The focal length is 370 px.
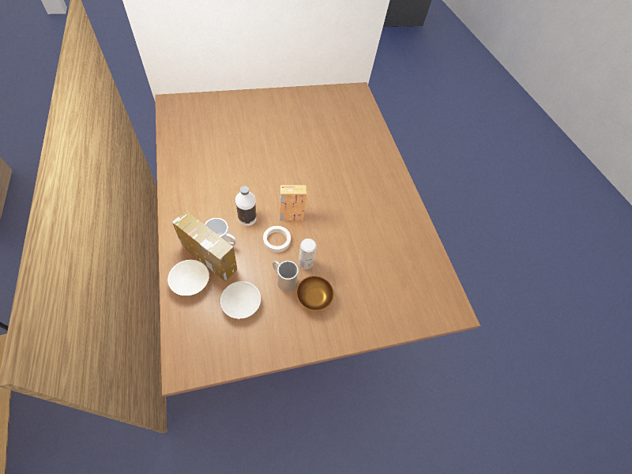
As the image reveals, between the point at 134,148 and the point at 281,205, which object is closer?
the point at 281,205

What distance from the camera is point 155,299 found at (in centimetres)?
179.7

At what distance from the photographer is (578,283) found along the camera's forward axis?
7.567ft

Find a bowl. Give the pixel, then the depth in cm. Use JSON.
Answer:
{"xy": [188, 277], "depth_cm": 125.4}

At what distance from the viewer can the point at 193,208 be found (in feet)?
4.615

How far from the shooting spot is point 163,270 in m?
1.262

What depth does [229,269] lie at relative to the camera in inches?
48.61

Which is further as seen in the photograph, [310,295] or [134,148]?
[134,148]

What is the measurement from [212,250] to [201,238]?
0.057 metres

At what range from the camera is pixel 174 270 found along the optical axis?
4.056ft

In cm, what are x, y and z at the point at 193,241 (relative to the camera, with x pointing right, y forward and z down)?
(-39.3, 117.6, 1.4)

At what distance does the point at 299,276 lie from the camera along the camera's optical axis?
1.305 meters

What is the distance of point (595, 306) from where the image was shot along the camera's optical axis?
2.229 metres

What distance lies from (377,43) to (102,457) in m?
2.237

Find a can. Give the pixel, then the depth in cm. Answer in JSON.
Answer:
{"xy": [306, 253], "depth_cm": 122.1}

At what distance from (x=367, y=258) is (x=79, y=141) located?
1028 millimetres

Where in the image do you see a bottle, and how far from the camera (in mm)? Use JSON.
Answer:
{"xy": [246, 207], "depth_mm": 1292}

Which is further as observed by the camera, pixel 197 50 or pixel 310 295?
pixel 197 50

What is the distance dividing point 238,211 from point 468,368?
148.4cm

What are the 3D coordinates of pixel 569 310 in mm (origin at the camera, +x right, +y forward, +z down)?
(1517, 2197, 441)
